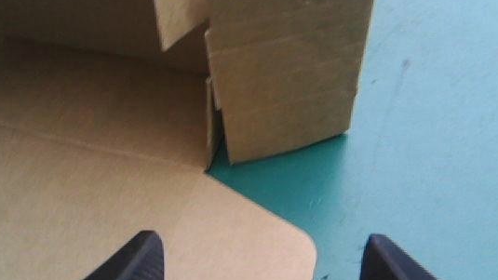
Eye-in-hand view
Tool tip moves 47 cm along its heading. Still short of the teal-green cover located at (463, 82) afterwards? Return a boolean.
false
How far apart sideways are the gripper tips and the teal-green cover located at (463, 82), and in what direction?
right: 17.4 cm
